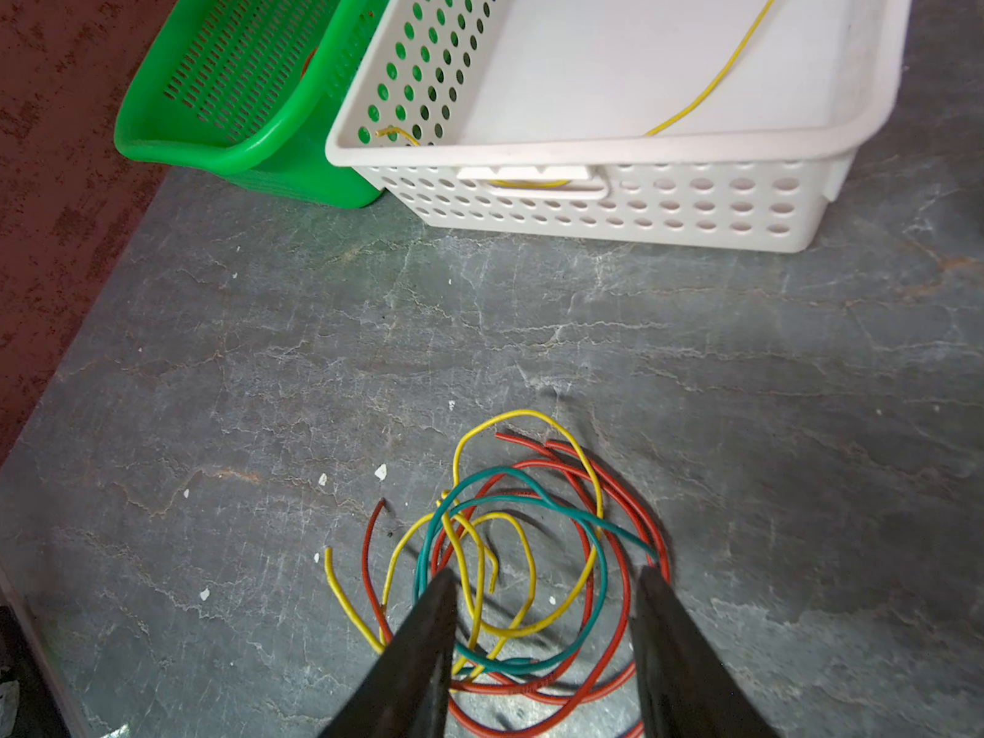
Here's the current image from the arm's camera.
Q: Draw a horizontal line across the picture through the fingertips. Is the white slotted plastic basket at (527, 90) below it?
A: no
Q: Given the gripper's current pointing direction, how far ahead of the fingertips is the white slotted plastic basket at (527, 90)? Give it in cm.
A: roughly 28.3 cm
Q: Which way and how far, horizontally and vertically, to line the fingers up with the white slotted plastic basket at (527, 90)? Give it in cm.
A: left by 1.1 cm / up by 11.7 cm
